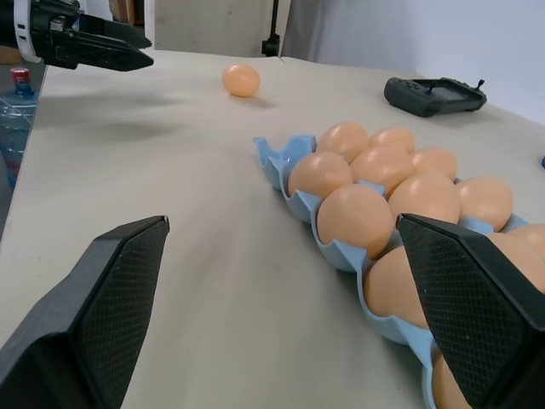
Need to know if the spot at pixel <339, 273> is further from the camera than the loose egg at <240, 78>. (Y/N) N.
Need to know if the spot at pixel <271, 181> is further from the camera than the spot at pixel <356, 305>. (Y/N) Y.
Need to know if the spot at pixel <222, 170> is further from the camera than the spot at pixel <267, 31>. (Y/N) N.
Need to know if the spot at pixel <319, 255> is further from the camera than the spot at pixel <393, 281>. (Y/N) Y.
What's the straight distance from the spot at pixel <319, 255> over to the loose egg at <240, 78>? About 300 millimetres.
